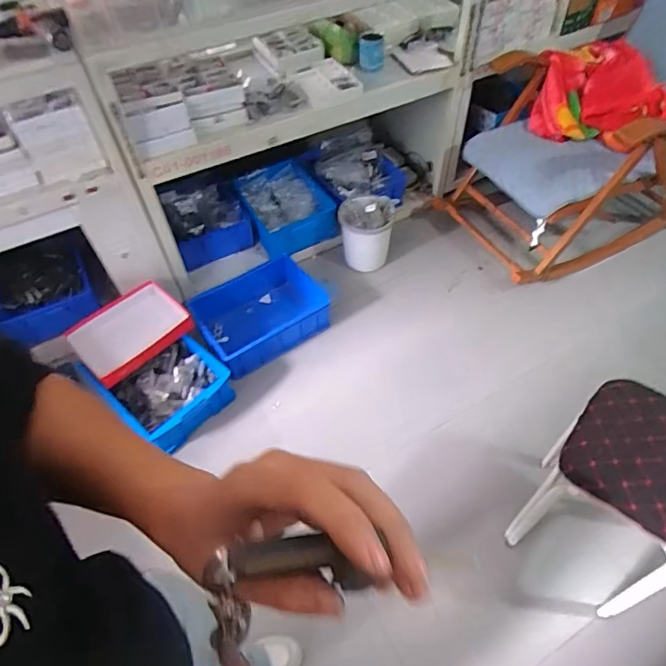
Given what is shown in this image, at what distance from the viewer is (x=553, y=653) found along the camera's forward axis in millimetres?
1082

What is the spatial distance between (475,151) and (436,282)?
0.512m

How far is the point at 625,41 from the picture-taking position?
1.736 meters

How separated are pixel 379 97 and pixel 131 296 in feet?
3.445

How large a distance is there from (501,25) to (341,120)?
27.94 inches

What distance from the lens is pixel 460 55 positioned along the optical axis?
1.651 m

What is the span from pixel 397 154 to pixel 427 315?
793mm

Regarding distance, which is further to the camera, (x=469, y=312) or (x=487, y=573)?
(x=469, y=312)

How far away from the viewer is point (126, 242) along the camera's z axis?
1.472 m

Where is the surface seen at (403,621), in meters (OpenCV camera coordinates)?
(0.168, 0.682, 1.120)

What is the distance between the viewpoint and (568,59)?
1633 millimetres

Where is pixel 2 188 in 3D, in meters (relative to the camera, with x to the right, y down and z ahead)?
(-0.844, -0.369, 1.209)

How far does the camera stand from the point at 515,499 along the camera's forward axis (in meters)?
1.255

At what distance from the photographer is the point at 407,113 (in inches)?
73.76

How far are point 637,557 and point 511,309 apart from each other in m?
0.825

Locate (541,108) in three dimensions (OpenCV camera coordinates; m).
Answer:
(0.757, -0.817, 1.723)

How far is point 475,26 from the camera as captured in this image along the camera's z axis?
5.300 ft

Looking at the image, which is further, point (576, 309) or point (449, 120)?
point (449, 120)

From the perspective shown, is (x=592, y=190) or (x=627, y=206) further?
(x=627, y=206)

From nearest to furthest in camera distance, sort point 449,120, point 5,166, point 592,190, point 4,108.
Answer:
point 4,108
point 5,166
point 592,190
point 449,120

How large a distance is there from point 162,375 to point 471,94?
4.919 feet

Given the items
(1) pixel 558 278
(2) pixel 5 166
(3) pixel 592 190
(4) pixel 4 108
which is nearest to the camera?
(4) pixel 4 108

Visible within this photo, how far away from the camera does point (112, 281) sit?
154.5 centimetres
